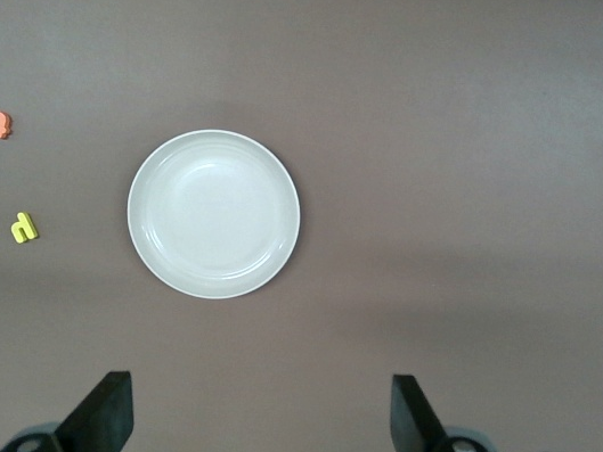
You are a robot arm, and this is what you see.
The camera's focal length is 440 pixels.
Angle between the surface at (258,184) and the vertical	81°
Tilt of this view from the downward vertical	10°
